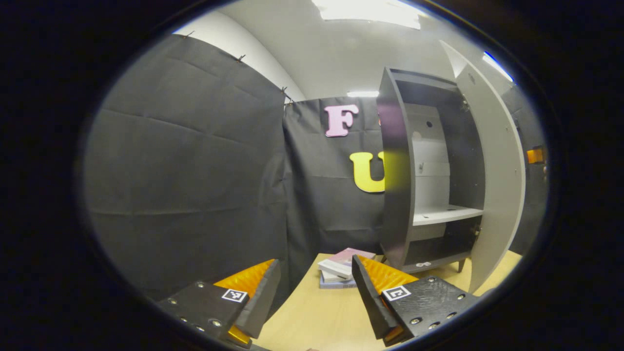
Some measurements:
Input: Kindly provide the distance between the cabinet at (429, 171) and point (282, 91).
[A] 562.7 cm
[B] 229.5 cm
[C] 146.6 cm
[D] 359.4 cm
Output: [C]
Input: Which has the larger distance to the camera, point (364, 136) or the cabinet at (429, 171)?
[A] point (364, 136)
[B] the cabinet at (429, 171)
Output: [A]
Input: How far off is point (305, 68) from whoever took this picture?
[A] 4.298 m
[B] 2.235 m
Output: [B]
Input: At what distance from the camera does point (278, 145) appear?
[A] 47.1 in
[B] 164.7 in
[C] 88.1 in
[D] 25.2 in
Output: [A]
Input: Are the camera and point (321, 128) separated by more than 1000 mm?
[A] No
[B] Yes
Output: [B]
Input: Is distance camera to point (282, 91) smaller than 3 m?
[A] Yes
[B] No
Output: [A]
